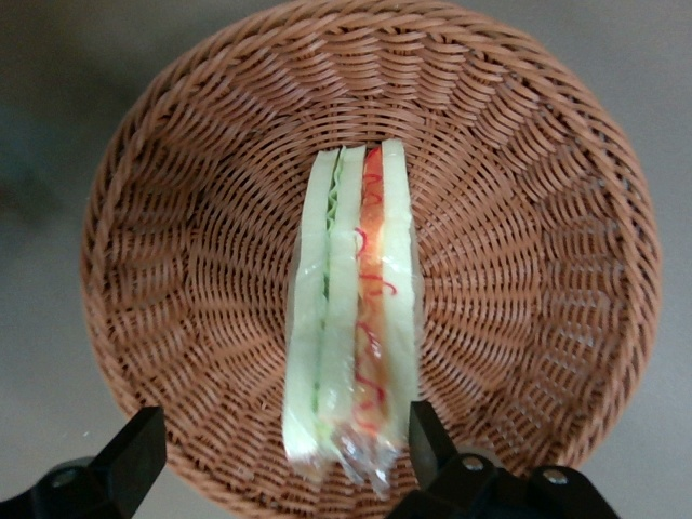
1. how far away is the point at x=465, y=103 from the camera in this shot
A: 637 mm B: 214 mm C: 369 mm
B
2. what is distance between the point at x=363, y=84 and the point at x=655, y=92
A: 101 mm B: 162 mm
B
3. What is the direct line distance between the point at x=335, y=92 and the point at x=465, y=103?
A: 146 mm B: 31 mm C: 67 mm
C
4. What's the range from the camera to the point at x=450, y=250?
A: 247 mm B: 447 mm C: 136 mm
A
